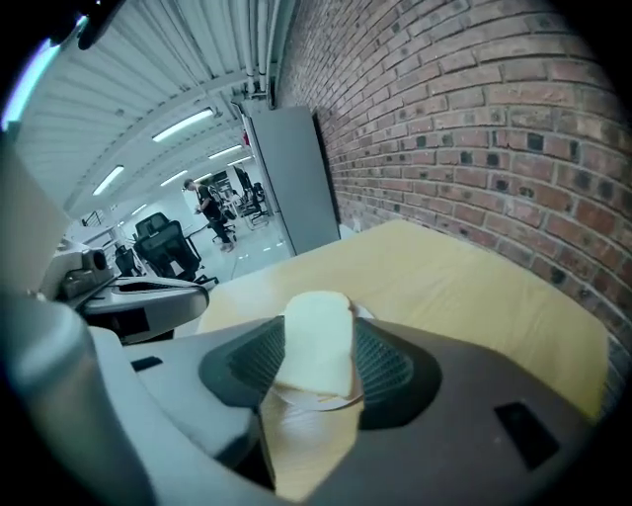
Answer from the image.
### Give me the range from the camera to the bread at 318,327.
16.9 cm.

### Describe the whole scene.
A gripper with dark, ridged fingers is around a slice of white bread above a pale plate on a light wooden table. A brick wall runs along the right side, with a grey door-like panel further back. Behind the table is a bright room with office chairs, ceiling lights and a person standing.

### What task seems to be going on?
The gripper seems to be picking up or placing a slice of bread at a plate.

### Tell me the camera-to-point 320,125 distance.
111.3 cm.

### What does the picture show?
A gripper's view of a slice of bread between its fingers over a wooden table, beside a brick wall in an office-like room.

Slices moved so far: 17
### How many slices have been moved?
17 slices

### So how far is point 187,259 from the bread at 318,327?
191.4 cm.

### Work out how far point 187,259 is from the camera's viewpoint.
137.6 cm.

